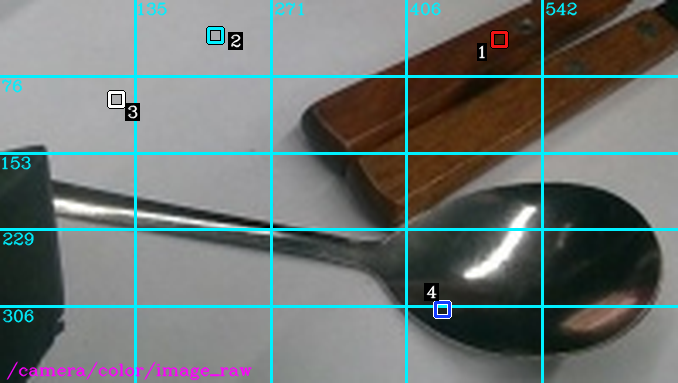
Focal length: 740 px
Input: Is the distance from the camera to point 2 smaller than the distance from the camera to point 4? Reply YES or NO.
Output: NO
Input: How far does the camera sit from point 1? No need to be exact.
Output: 17 centimetres, roughly.
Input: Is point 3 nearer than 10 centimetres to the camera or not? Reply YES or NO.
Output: NO
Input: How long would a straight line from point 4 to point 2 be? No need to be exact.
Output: roughly 9 centimetres
